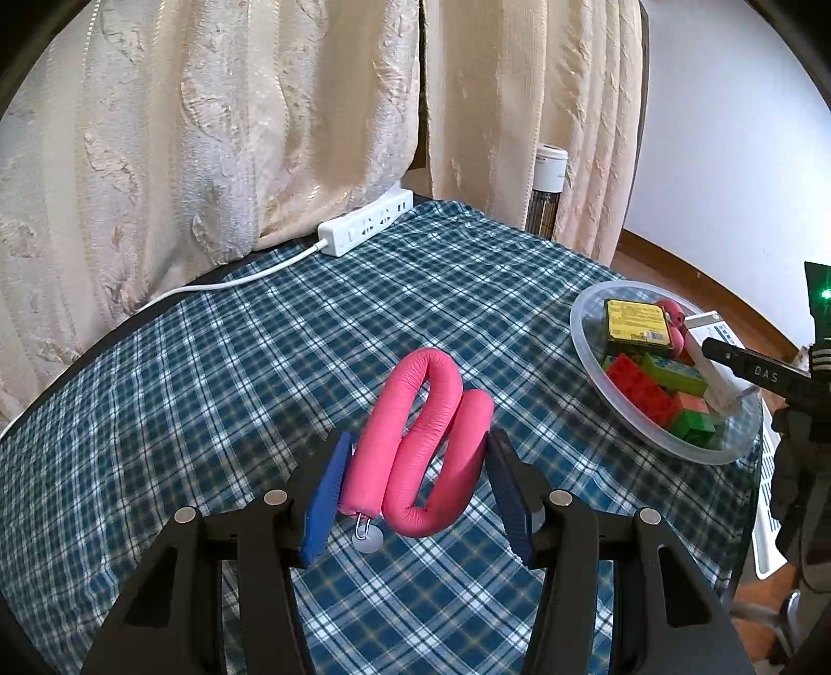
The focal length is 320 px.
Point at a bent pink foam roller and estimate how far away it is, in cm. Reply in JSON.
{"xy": [388, 467], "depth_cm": 10.6}
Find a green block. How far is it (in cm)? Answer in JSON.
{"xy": [676, 376], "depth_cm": 19.0}
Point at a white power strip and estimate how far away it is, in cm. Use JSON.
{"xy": [347, 230], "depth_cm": 39.0}
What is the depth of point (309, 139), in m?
0.376
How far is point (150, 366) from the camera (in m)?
0.260
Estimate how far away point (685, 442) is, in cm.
15.3
